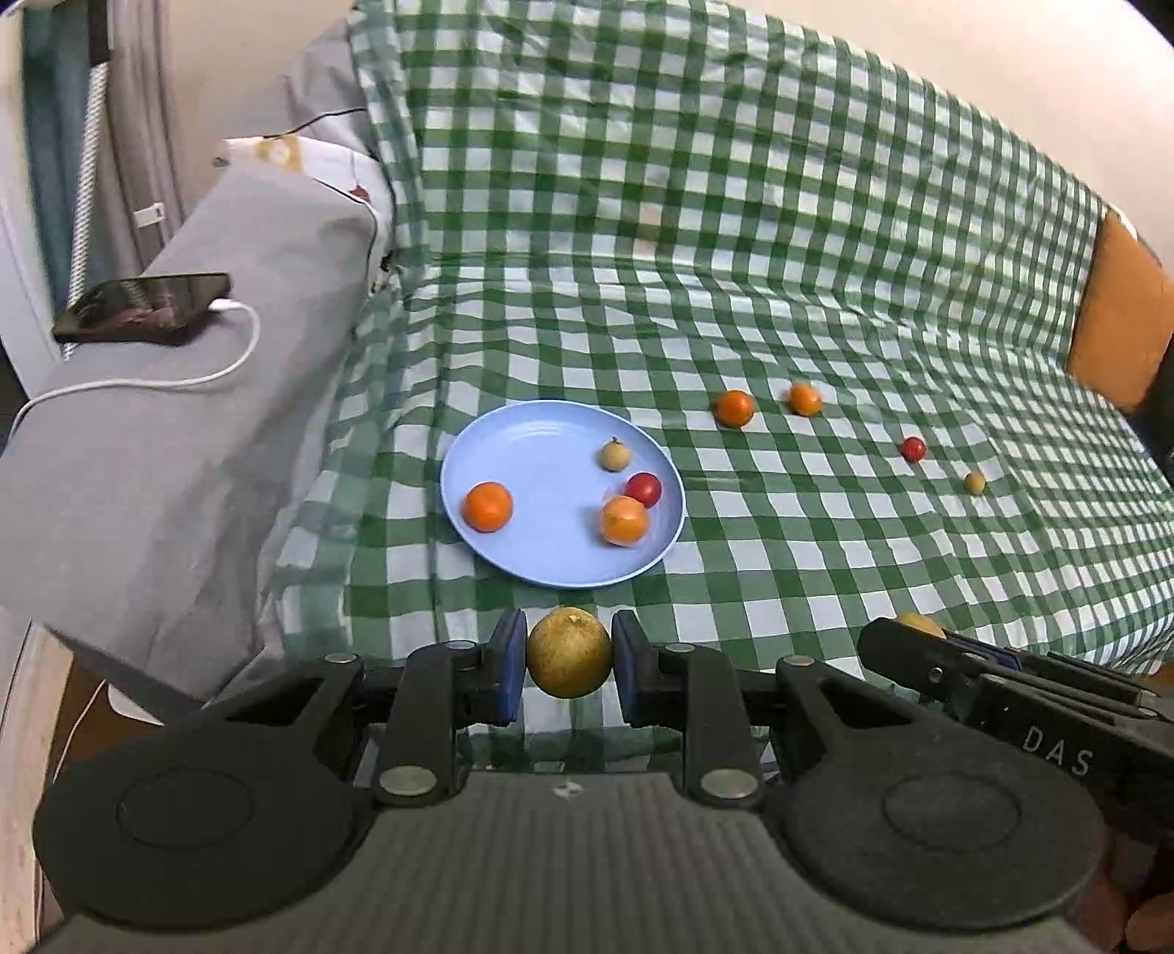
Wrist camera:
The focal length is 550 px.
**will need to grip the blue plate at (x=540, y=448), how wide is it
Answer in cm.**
about 19.5 cm

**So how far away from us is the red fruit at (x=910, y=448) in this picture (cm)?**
about 54.6 cm

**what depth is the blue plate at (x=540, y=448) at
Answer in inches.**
about 18.7 in

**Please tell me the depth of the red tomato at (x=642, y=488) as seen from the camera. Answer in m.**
about 0.439 m

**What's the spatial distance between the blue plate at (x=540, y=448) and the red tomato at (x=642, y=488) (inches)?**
about 3.9 in

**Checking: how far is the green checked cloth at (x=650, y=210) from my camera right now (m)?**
about 0.682 m

